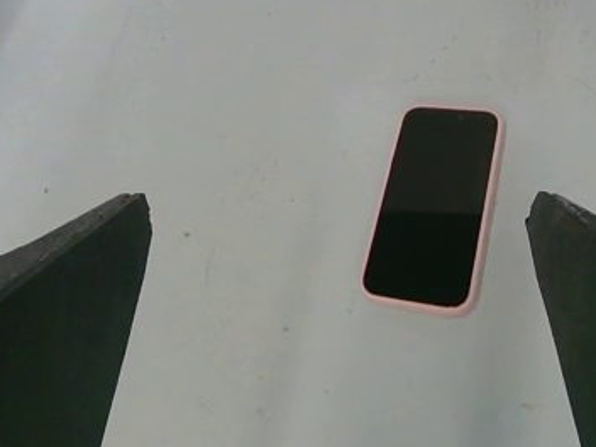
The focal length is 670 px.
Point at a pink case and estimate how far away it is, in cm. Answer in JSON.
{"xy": [498, 143], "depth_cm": 45.9}
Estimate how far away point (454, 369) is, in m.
0.394
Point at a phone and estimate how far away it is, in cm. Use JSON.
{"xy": [427, 251], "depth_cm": 42.9}
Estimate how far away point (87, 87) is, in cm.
61.4
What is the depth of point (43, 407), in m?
0.098
